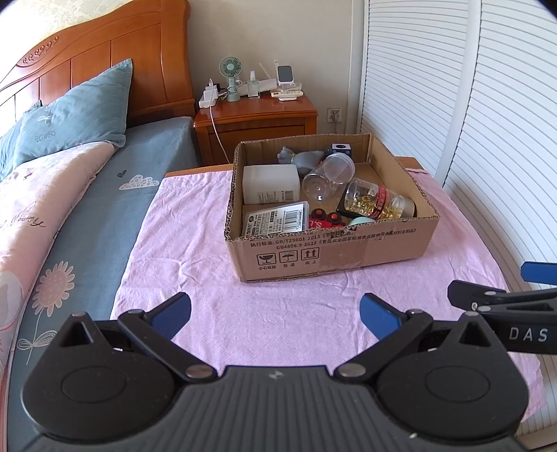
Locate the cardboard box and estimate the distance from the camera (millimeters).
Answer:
[331, 250], 285 millimeters

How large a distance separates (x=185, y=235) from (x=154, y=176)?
40.2 cm

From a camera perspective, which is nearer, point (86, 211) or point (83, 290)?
point (83, 290)

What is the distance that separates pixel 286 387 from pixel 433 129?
90.9 cm

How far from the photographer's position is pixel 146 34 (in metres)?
0.781

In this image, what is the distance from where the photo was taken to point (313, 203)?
0.388 meters

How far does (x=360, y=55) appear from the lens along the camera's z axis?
1.051m

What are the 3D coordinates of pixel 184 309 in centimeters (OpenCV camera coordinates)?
(-4.8, 4.1, 12.9)

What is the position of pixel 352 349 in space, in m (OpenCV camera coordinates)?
(0.083, 0.124, 0.249)

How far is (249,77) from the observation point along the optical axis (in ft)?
3.534

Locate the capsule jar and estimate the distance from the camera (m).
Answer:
(379,203), 0.313 m

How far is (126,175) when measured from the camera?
2.298 ft

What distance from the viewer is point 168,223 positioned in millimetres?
407

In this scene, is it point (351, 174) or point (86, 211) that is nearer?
point (351, 174)

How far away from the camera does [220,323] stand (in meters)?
0.282

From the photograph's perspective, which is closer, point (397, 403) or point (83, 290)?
point (397, 403)

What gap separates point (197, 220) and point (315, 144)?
0.248 m

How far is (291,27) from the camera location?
0.961m

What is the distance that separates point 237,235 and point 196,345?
14.1cm
